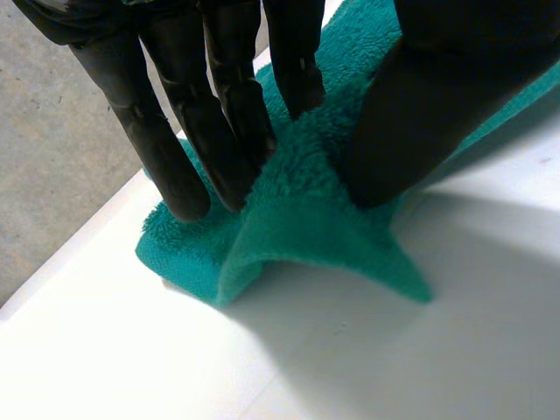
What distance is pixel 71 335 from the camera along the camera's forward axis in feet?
0.776

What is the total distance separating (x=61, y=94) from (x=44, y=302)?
1.066 feet

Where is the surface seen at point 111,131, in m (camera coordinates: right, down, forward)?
(-0.273, -0.131, 0.551)

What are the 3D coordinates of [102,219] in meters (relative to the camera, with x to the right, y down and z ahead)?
(-0.253, 0.009, 0.486)

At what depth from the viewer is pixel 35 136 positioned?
507mm

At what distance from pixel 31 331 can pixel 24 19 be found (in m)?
0.429

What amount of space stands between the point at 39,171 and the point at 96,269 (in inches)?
12.48

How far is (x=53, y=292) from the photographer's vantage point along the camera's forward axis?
1.153 feet

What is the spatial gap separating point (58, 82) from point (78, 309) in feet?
1.314

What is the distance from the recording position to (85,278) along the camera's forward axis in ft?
1.013

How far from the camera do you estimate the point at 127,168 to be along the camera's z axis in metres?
0.574

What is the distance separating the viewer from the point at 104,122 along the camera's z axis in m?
0.543

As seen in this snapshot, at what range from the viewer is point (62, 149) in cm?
52.7

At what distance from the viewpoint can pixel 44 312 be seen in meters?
0.324

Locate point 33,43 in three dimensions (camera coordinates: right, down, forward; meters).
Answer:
(-0.349, -0.240, 0.481)

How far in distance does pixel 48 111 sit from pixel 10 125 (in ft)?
0.172

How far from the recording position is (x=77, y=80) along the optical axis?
1.687ft

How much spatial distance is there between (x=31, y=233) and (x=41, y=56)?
0.265 metres
